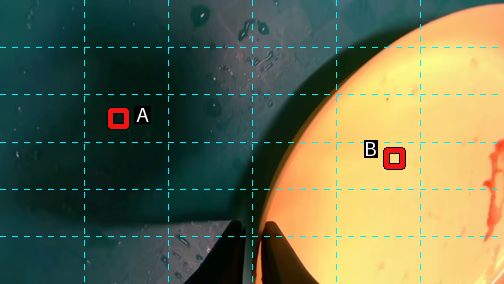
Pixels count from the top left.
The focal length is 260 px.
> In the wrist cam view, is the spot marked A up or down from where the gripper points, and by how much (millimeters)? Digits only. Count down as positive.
-42
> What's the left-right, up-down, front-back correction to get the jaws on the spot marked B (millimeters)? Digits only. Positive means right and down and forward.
(65, -15, 31)
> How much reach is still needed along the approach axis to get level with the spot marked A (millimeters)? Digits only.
10
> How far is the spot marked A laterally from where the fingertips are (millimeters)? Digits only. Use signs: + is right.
-45
